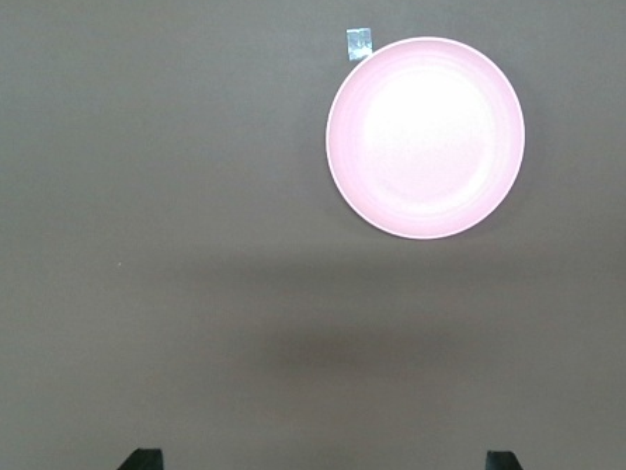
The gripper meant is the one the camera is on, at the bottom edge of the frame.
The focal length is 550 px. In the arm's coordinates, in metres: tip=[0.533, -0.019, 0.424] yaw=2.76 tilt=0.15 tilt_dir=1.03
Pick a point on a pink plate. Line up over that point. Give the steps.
Pink plate: at (425, 136)
Where the gripper would land: (360, 220)
Gap right in the image ≈ 0.070 m
Gap up in the image ≈ 0.086 m
Image right, in the arm's axes = (cos(yaw), sin(yaw)) = (cos(2.76), sin(2.76)) = (-0.928, 0.372)
Image up, in the arm's axes = (-sin(yaw), cos(yaw)) = (-0.372, -0.928)
Move = gap right × image right + gap up × image up = 0.070 × (-0.928, 0.372) + 0.086 × (-0.372, -0.928) = (-0.097, -0.054) m
Target = tip + move = (0.533, -0.019) + (-0.097, -0.054) = (0.436, -0.073) m
Length of the move = √((-0.097)² + (-0.054)²) = 0.111 m
Lined up before the move (within 0.02 m)? 0.111 ≥ 0.02, so no
